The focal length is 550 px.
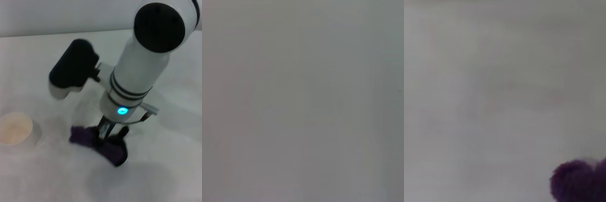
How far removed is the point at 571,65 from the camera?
0.328 m

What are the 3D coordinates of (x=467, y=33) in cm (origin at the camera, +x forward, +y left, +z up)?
(32.8, 2.2, 4.0)

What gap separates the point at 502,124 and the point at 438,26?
70 millimetres

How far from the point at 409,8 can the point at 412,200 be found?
11.4 centimetres

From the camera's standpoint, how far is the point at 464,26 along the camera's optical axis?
329mm

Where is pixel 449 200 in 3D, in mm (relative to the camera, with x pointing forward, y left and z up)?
(318, 32, -57)

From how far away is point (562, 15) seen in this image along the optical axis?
0.331 metres

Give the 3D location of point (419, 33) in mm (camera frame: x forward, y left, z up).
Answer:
(328, 51, 41)

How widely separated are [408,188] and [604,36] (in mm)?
146

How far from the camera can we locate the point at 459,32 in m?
0.328

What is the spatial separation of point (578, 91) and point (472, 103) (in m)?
0.063

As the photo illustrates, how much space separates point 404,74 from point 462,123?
0.149ft

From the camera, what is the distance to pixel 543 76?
32.7 cm

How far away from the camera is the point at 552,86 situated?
1.070ft

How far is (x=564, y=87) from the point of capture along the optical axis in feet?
1.070

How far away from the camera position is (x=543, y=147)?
1.058ft

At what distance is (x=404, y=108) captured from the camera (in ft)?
1.061
